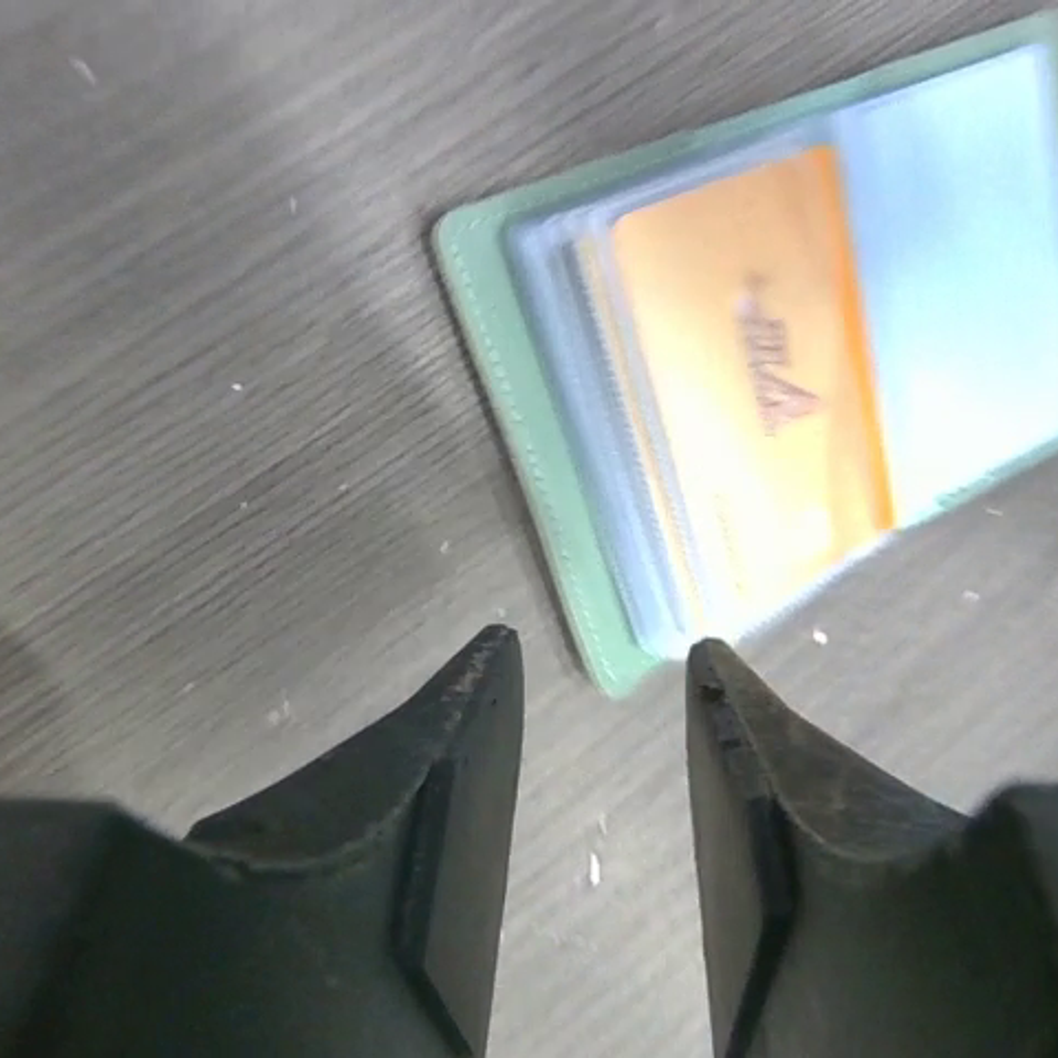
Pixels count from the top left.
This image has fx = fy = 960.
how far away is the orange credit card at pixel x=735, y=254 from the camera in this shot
17.9 centimetres
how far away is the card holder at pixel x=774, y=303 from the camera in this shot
18.6 centimetres
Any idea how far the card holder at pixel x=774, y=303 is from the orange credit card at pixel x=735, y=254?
1.3 centimetres
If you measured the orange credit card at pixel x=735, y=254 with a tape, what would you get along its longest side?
8.4 centimetres
